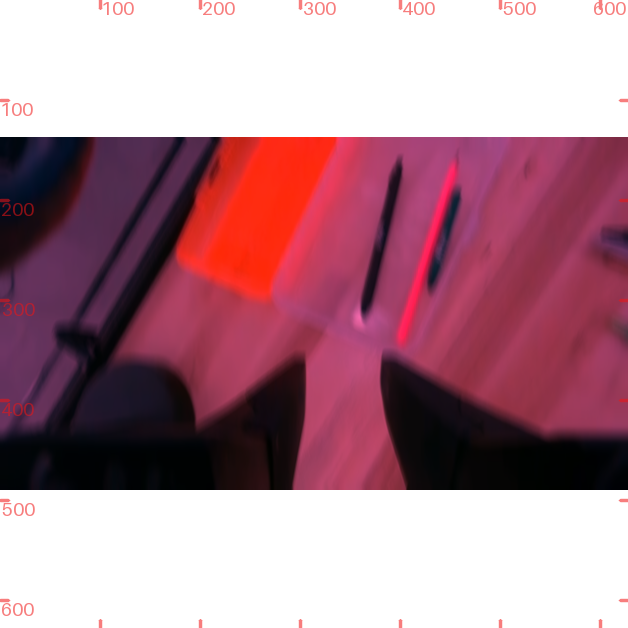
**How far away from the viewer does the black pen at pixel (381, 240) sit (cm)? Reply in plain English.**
About 27.8 cm.

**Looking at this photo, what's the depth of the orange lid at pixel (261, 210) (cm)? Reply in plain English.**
Roughly 34.5 cm.

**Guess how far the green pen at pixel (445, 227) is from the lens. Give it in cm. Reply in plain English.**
26.2 cm from the camera.

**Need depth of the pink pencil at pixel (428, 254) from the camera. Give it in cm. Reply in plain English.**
Around 26.5 cm.

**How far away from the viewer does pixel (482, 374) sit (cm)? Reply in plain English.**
About 23.9 cm.

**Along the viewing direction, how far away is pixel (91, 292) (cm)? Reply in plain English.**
That's 180.3 cm.

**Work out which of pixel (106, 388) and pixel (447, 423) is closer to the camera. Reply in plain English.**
Pixel (447, 423) is in front.

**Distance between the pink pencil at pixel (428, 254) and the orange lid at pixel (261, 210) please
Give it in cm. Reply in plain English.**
It's about 18.4 cm.

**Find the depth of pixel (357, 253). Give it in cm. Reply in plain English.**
29.3 cm or so.

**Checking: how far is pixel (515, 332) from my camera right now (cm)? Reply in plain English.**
I'd say 23.7 cm.

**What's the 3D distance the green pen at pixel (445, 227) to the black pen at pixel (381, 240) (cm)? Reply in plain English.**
Estimated: 5.3 cm.

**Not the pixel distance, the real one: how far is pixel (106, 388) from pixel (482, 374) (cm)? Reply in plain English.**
Straight line: 37.4 cm.

